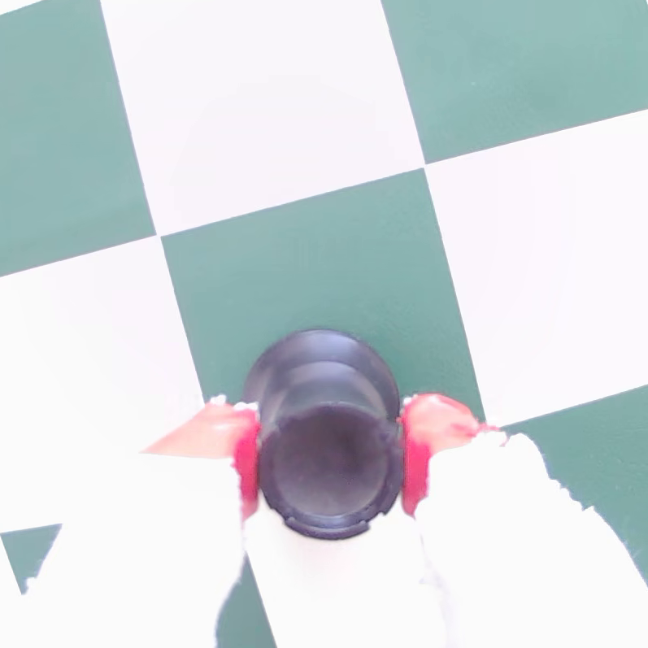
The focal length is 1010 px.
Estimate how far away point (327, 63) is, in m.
0.136
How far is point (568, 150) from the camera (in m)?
0.134
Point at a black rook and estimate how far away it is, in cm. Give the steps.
Position in the image: (321, 437)
Edges: (257, 445), (401, 422)
Span in the image = sqrt((401 - 257)^2 + (445 - 422)^2) = 146 px
Real span: about 1.6 cm
Depth = focal length * real span / span in the image = 1010 * 1.6 / 146 = 11.1 cm
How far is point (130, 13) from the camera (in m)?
0.138
